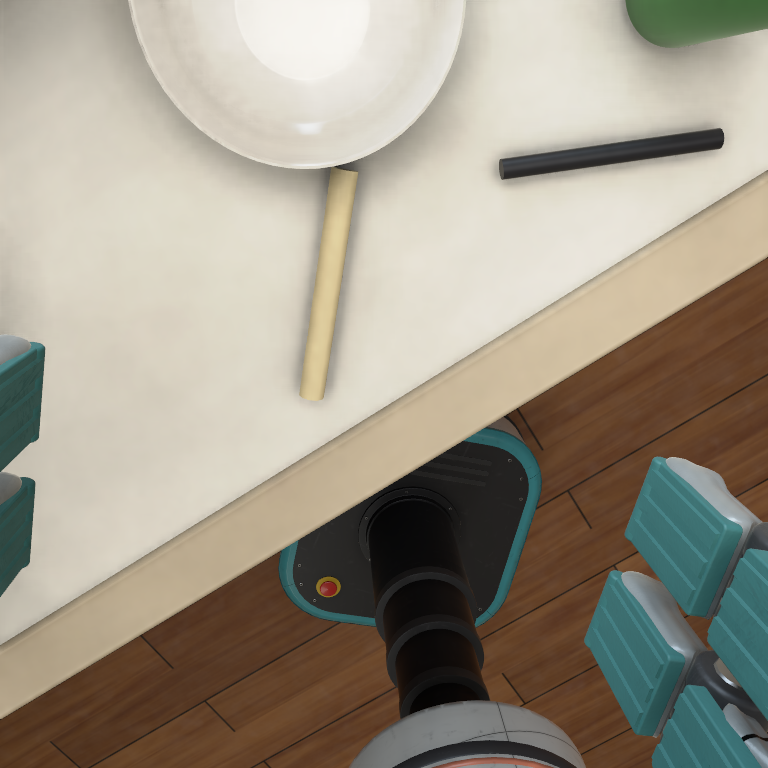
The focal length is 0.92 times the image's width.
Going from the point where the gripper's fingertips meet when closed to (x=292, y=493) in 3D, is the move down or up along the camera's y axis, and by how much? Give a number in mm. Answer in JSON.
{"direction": "down", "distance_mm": 48}

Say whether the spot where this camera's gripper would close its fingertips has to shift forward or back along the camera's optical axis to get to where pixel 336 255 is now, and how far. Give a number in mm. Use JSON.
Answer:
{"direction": "forward", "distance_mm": 269}

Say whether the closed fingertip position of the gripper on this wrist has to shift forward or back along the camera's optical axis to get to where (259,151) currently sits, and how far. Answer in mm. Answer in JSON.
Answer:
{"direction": "forward", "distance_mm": 218}

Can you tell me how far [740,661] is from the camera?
0.112 meters

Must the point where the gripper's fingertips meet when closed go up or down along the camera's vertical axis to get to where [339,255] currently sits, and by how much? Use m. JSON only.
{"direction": "up", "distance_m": 0.100}

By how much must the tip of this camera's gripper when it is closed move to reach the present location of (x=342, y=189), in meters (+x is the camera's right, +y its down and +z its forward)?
(-0.015, -0.135, 0.256)

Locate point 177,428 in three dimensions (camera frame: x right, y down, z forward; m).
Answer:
(-0.134, 0.029, 0.462)

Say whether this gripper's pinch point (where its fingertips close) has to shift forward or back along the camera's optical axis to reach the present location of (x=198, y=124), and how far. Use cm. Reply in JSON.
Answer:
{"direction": "forward", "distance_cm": 20.6}

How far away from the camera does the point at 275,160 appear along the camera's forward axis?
0.362m

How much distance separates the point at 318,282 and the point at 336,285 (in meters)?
0.011

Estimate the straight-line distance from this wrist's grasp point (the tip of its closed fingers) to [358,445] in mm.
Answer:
324

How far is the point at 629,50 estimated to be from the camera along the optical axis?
404 millimetres

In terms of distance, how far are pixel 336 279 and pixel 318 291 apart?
1.3 centimetres

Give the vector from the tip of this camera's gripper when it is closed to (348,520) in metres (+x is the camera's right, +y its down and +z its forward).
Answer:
(-0.059, 0.232, 1.196)

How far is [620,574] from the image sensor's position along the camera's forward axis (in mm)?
155

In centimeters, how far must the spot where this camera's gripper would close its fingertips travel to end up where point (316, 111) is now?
30.1

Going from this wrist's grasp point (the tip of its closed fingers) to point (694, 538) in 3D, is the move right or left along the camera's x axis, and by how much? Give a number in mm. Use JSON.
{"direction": "right", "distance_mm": 65}

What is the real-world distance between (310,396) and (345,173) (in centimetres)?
13.6

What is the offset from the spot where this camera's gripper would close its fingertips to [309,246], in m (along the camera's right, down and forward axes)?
(-0.036, -0.108, 0.281)

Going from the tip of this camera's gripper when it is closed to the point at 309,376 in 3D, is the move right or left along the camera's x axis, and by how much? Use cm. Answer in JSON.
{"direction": "left", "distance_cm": 3.8}
